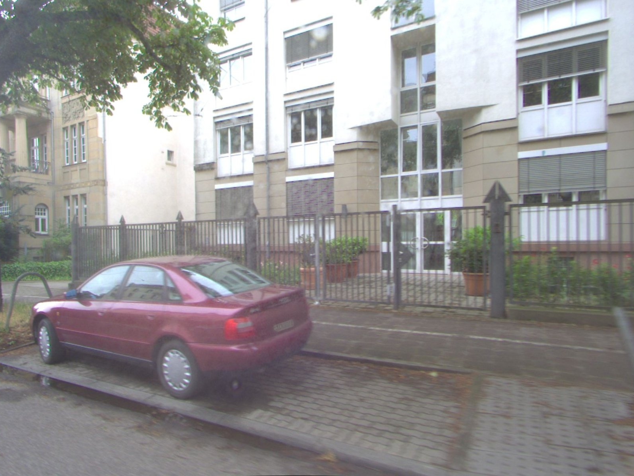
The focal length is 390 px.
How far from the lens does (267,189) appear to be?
16.1m

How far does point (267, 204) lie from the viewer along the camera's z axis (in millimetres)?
16192

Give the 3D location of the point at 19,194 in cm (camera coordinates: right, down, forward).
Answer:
(-1734, -243, 2168)

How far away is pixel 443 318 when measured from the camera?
715cm

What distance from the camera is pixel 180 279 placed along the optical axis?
4217mm

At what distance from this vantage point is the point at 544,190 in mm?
12015

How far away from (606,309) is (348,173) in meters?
9.51

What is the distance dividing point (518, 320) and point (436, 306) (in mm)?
1388

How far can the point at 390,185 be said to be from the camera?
15.4 meters

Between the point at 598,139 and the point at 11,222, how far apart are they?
25.1m

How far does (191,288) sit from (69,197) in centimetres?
2365

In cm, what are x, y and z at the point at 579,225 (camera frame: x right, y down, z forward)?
(748, -34, 1160)

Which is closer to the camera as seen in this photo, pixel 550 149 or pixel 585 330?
pixel 585 330

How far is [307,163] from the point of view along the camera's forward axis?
1571cm

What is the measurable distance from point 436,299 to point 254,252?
4388mm

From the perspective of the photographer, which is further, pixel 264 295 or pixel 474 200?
pixel 474 200

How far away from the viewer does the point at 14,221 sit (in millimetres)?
19729

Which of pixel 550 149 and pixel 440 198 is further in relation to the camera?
pixel 440 198

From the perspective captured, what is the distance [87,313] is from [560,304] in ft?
27.7

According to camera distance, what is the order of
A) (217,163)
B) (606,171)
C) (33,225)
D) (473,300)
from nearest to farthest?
(473,300) → (606,171) → (217,163) → (33,225)

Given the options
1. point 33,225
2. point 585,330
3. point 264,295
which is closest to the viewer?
point 264,295

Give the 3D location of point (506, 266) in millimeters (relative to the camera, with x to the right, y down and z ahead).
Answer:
(3344, 493, 7102)

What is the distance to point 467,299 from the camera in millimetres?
8915
